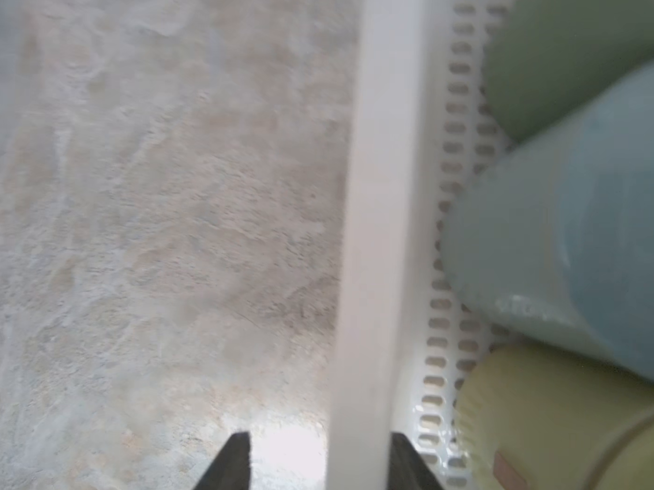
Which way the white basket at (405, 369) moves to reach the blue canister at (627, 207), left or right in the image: right.
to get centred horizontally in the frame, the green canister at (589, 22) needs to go left.
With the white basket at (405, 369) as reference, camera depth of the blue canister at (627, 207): closer.
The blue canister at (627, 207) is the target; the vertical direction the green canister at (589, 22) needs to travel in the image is down.
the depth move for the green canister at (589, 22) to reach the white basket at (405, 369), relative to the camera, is farther
